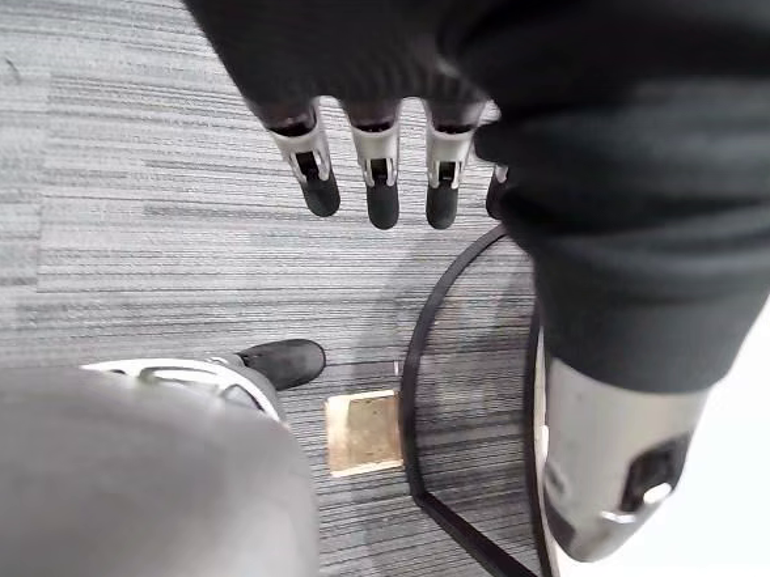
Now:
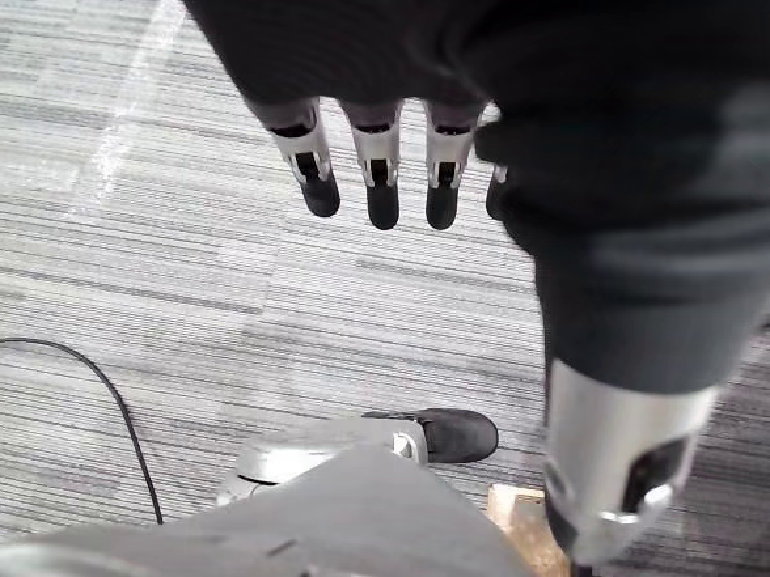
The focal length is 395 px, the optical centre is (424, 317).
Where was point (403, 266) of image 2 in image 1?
[201, 207]
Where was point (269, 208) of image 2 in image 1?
[19, 160]
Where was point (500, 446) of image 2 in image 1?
[329, 364]
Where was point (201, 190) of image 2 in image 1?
out of view
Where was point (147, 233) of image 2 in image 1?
out of view
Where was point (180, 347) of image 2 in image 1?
out of view
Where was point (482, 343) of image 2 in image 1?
[299, 275]
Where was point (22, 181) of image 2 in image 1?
out of view
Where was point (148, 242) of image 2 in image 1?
out of view
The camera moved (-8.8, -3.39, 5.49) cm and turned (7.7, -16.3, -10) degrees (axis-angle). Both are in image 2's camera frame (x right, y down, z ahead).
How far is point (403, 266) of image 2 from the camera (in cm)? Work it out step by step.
Match in image 1: (201, 207)
Lens distortion: small
With the camera's turn undone = (201, 207) rotated by (-7.7, 16.3, 10) degrees = (350, 247)
Parallax in x = 350 - 403 = -53 px
Pixels from centre = 350 - 424 = -74 px
Depth = (focal length * move right - pixels from centre * move ahead) / parallax = (395 * (-8.8) - (-74) * 5.49) / (-53) = (-3476 - (-406.26)) / (-53) = -3069.74 / (-53) = 57.9 cm
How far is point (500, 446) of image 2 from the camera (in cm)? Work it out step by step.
Match in image 1: (329, 364)
Lens distortion: small
With the camera's turn undone = (329, 364) rotated by (-7.7, 16.3, 10) degrees = (431, 409)
Parallax in x = 431 - 500 = -69 px
Pixels from centre = 431 - 424 = 7 px
Depth = (focal length * move right - pixels from centre * move ahead) / parallax = (395 * (-8.8) - 7 * 5.49) / (-69) = (-3476 - 38.43) / (-69) = -3514.43 / (-69) = 50.9 cm
